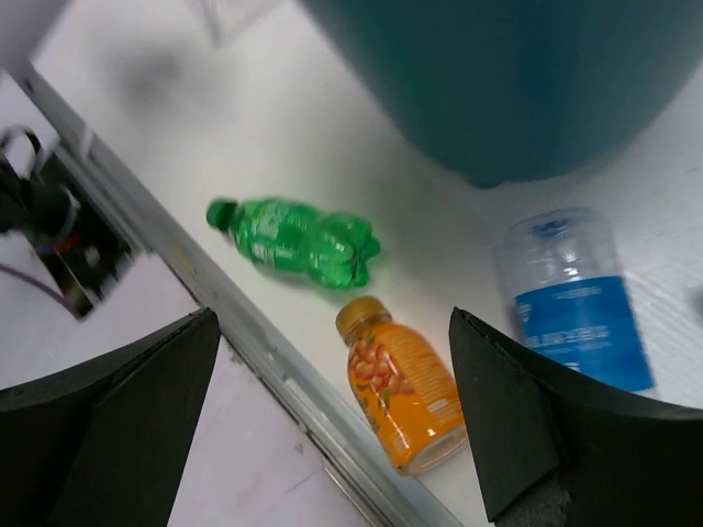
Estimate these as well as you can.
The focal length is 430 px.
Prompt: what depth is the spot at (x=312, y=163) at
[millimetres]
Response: 392 mm

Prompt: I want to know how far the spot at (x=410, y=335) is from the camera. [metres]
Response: 0.286 m

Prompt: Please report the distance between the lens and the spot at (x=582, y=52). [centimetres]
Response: 15.6 cm

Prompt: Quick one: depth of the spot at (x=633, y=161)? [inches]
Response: 11.5 in

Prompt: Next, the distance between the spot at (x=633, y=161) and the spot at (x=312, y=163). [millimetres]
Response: 251 mm

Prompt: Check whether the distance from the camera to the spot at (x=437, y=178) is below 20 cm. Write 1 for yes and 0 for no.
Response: 0

